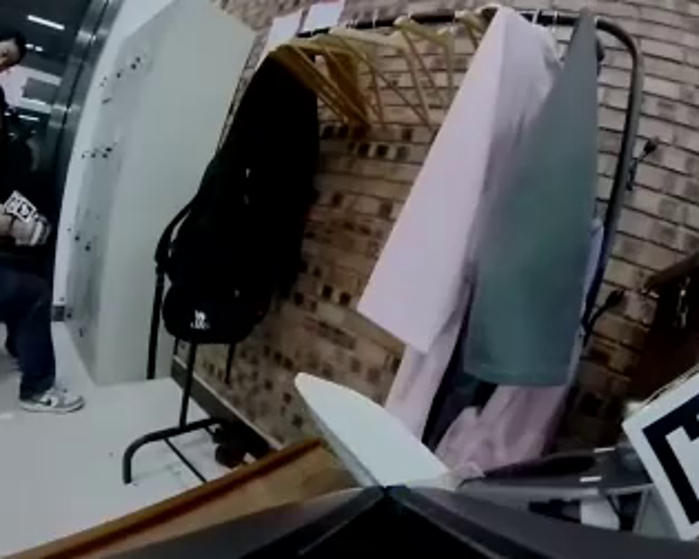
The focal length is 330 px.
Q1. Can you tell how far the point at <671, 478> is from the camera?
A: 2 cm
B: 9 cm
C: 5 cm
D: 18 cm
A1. B

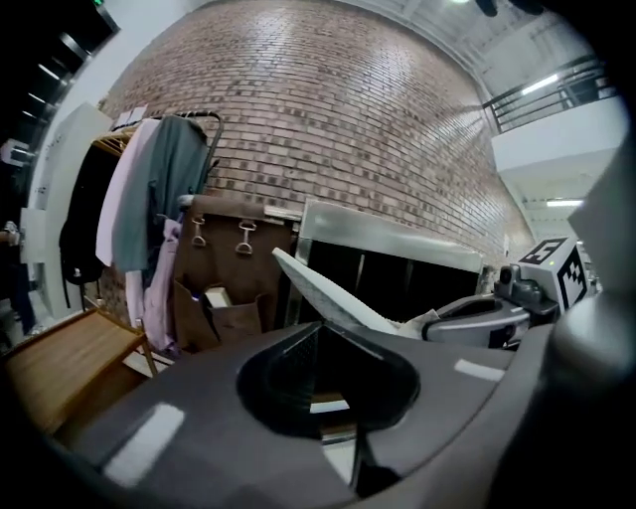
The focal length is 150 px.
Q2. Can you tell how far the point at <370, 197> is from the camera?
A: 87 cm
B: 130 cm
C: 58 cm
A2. A

